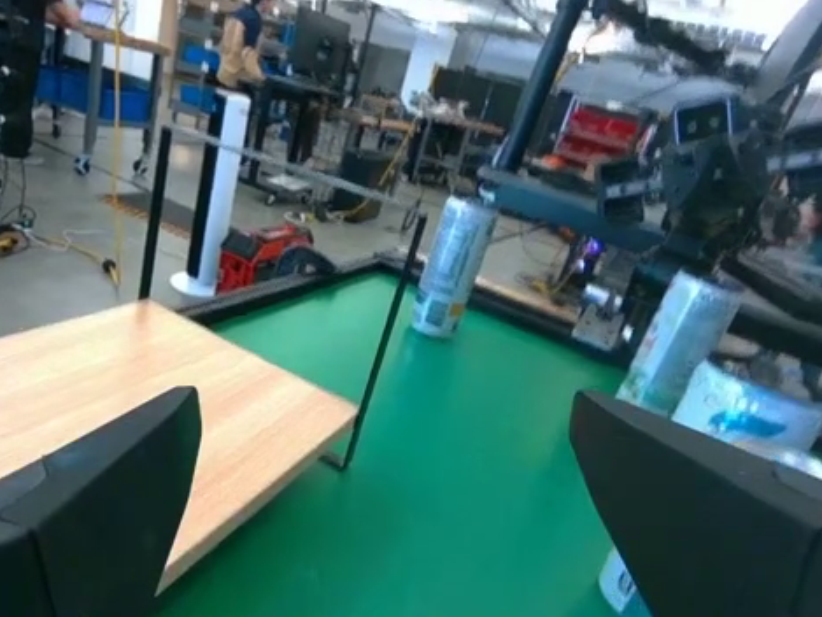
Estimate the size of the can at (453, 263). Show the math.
Real span: about 15.3 cm
Opposite edges: (430, 335), (474, 200)
Span in the image = sqrt((474 - 430)^2 + (335 - 200)^2) = 142 px
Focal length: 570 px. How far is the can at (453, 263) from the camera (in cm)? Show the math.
Distance from the camera = focal length * real span / span in the image = 570 * 15.3 / 142 = 61.4 cm
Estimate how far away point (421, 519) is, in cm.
35.2
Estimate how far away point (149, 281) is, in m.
0.44
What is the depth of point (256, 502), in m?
0.28
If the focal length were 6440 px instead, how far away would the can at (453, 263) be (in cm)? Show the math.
Distance from the camera = focal length * real span / span in the image = 6440 * 15.3 / 142 = 693.9 cm
